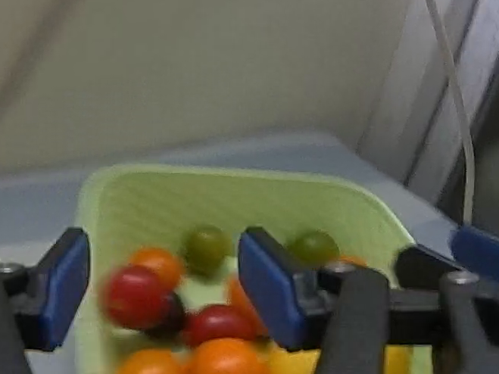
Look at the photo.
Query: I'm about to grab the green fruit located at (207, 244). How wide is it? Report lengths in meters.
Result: 0.025 meters
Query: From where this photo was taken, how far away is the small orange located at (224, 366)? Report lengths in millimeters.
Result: 203 millimeters
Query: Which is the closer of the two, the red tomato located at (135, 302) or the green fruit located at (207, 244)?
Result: the red tomato
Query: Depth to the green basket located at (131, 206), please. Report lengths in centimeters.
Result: 30.3 centimeters
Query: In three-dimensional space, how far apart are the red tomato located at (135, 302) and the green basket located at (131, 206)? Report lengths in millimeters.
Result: 75 millimeters
